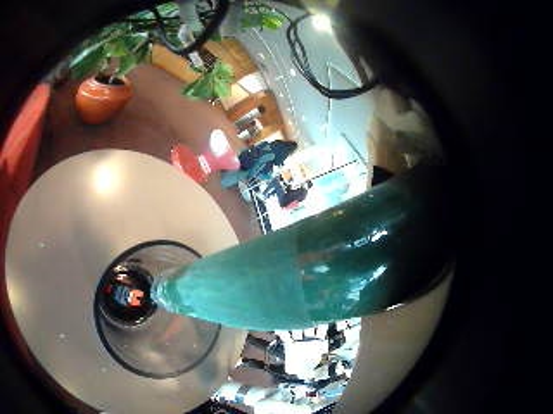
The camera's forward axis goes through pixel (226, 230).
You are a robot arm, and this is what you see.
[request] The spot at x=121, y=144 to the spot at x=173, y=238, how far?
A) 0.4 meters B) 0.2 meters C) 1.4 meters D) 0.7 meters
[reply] C
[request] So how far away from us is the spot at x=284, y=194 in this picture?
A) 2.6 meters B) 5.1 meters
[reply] A
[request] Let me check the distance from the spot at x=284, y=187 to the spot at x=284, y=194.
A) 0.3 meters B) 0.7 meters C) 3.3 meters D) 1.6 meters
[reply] A
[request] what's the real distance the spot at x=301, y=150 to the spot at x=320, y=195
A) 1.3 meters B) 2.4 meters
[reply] B
